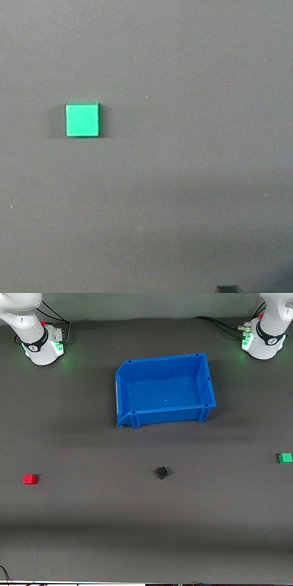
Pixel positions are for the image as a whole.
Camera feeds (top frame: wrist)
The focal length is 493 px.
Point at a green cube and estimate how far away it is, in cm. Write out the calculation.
Position in the image: (83, 119)
Edges: (82, 104), (84, 138)
Apparent span = √((84 − 82)² + (138 − 104)²) = 34 px
Physical span ≈ 3.8 cm
Distance from the camera = focal length × physical span / apparent span = 493 × 3.8 / 34 = 55.1 cm
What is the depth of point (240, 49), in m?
0.564
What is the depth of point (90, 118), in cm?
55.2
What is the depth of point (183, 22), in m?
0.561
